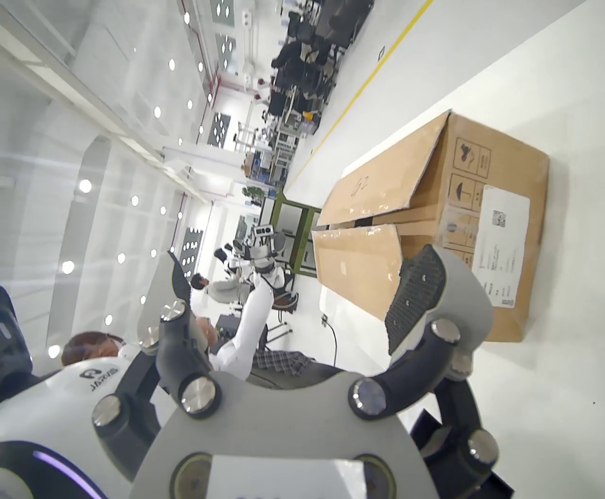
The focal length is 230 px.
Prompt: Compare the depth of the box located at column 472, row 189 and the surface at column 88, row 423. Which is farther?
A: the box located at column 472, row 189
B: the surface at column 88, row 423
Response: B

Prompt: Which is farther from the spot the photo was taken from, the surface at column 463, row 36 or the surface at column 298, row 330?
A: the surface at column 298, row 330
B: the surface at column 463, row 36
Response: A

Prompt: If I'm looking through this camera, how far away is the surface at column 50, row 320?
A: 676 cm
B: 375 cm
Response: B

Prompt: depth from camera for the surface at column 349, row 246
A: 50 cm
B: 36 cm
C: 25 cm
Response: B

